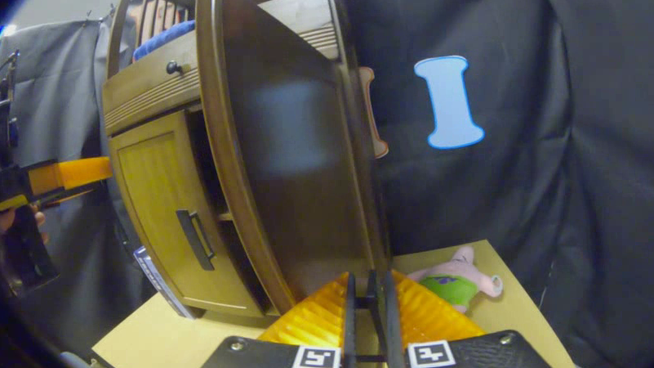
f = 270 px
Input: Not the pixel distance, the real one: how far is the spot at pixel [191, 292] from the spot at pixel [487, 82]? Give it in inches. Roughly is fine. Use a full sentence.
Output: Taking depth into account, the spot at pixel [191, 292] and the spot at pixel [487, 82] are 40 inches apart.
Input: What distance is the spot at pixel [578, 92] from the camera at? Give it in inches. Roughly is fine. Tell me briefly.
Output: The spot at pixel [578, 92] sits 17 inches from the camera.
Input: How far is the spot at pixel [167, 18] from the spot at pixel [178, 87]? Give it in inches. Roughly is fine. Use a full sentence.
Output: distance from the spot at pixel [167, 18] to the spot at pixel [178, 87] is roughly 21 inches
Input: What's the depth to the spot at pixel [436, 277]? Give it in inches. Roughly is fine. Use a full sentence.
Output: Relative to the camera, the spot at pixel [436, 277] sits at a depth of 21 inches.
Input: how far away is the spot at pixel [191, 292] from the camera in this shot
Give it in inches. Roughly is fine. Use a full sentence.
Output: Seen from the camera, the spot at pixel [191, 292] lies at a depth of 21 inches.
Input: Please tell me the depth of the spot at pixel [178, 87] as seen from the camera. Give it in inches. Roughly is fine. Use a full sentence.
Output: The spot at pixel [178, 87] has a depth from the camera of 14 inches.
